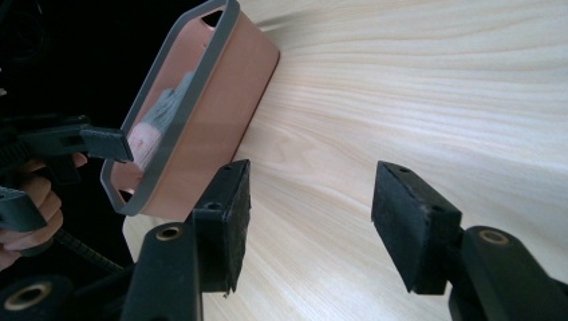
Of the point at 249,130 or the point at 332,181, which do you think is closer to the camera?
the point at 332,181

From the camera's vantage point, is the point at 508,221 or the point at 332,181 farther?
the point at 332,181

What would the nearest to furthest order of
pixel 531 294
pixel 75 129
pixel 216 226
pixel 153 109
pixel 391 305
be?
1. pixel 531 294
2. pixel 216 226
3. pixel 391 305
4. pixel 75 129
5. pixel 153 109

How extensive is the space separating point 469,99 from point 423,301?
0.126 m

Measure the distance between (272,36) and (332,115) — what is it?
7.78 inches

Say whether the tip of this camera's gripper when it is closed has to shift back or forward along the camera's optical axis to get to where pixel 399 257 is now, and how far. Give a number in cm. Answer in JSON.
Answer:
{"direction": "back", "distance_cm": 3.0}

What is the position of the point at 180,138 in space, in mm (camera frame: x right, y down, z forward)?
(-106, -23, 298)

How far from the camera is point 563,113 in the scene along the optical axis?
0.488 feet

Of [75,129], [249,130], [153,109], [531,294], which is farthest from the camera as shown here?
[153,109]

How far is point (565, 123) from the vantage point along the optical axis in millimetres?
146

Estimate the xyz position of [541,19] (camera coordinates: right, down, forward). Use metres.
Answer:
(0.153, -0.084, 0.171)

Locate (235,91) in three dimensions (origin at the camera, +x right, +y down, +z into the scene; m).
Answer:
(-0.055, -0.078, 0.330)

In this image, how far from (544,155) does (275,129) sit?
0.224 meters

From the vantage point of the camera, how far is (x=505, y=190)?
0.153 meters

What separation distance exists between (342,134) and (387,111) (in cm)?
4.2

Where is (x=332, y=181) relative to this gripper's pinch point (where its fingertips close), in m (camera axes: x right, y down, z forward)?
(0.031, 0.010, 0.124)

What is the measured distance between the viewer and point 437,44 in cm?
21.5

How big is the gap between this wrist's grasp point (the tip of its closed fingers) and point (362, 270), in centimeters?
11.3

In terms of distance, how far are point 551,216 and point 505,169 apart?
1.18 inches

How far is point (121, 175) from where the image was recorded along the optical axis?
0.425 m

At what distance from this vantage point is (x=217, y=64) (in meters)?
0.307

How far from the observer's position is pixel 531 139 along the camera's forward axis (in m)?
0.154

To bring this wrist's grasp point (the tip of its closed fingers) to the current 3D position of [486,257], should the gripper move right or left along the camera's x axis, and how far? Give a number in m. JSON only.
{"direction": "right", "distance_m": 0.032}

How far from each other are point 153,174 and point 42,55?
839 millimetres

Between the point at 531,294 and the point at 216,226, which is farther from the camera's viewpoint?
the point at 216,226

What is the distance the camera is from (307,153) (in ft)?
0.884

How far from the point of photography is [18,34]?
2.582 feet
